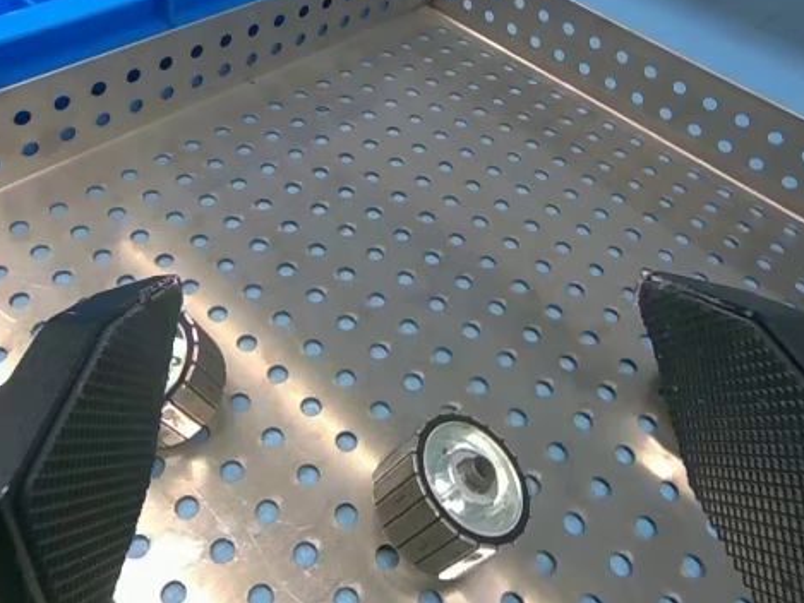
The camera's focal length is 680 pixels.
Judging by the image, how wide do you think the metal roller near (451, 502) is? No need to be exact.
41 millimetres, roughly.
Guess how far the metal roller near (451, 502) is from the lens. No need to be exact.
Roughly 174 millimetres from the viewpoint.
